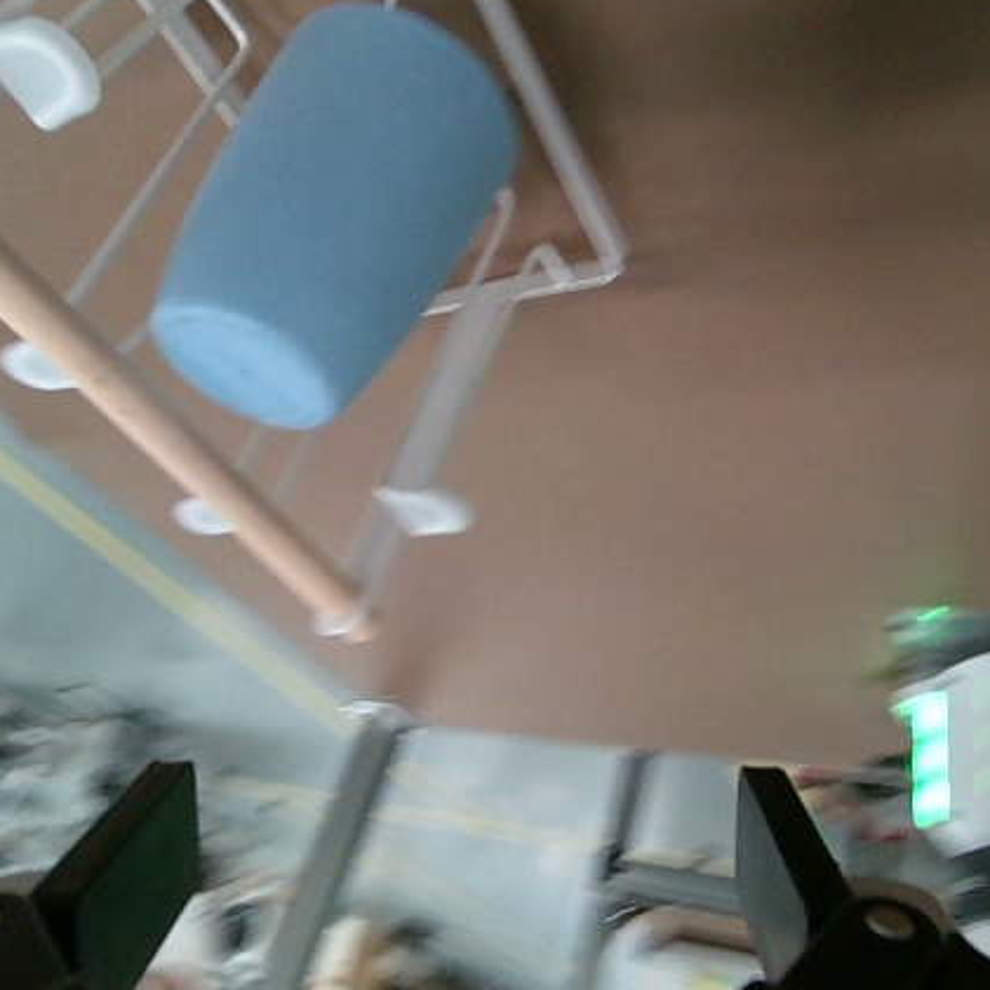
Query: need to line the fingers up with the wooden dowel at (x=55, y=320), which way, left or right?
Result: Left.
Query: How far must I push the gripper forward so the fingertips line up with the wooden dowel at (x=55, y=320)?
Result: About 2.6 in.
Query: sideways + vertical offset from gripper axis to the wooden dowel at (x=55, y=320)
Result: 4.2 in to the left, 3.3 in up.
